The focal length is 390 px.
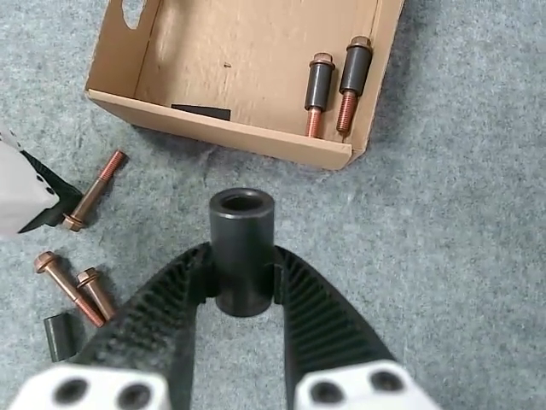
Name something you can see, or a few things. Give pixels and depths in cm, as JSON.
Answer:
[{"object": "cardboard box", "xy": [223, 131], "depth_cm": 26.8}, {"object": "sleeve", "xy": [59, 336], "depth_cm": 30.7}]

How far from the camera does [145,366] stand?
81 millimetres

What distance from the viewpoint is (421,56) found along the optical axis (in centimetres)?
31.9

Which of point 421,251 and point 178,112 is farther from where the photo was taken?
point 421,251

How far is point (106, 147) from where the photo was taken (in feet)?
1.085

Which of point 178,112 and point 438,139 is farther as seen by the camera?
point 438,139

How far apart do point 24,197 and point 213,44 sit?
7.86 inches

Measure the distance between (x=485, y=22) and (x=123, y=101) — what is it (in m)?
0.292

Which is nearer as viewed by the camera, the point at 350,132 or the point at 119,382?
the point at 119,382

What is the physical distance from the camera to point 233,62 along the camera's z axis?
1.082 feet

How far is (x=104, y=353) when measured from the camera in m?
0.085

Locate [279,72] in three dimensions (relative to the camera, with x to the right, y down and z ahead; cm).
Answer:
(1.0, -10.7, 32.5)

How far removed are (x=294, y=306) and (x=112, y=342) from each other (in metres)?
0.046

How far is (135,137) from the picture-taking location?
0.329 metres

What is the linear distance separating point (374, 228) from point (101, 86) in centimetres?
23.2

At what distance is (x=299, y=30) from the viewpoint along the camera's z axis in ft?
1.073

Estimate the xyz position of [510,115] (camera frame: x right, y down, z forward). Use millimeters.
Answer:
(194, -67, 310)

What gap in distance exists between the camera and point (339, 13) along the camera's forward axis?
1.068ft
